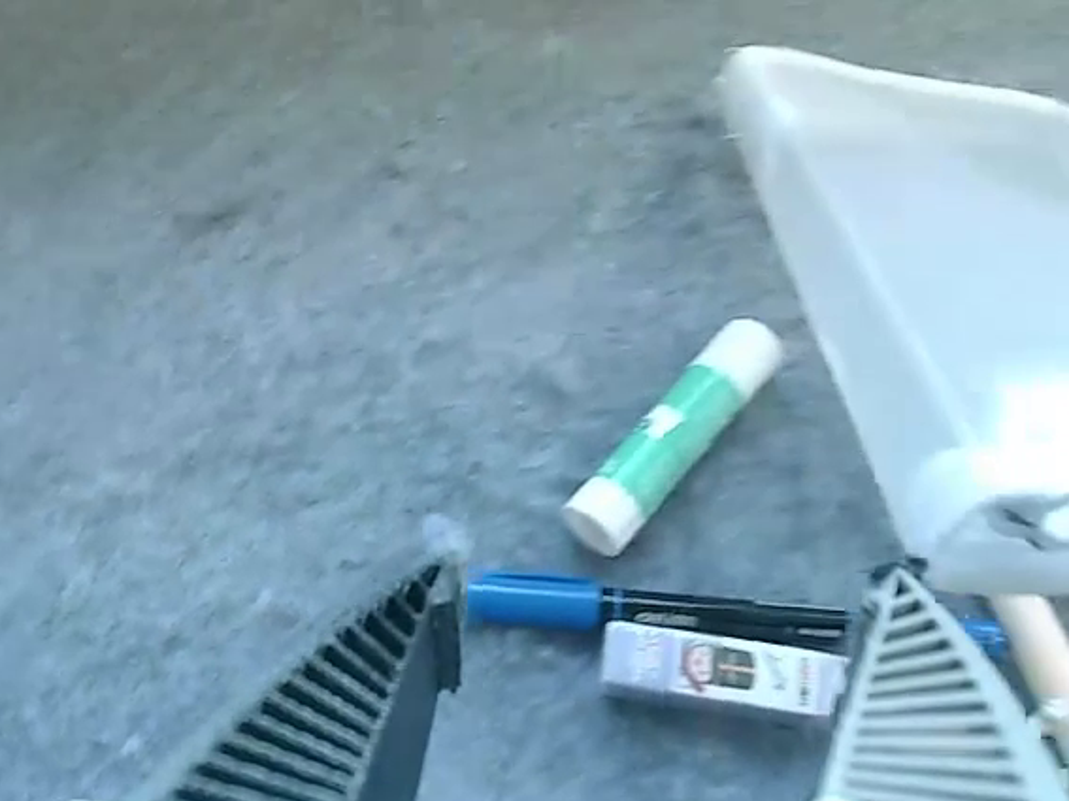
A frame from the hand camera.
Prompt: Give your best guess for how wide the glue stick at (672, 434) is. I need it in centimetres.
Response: 1.9 centimetres

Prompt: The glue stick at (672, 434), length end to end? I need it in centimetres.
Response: 8.6 centimetres

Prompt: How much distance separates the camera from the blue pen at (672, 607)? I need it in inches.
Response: 8.8 inches

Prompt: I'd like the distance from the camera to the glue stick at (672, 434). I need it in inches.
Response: 9.4 inches

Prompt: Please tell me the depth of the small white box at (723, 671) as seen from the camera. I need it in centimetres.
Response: 20.8 centimetres

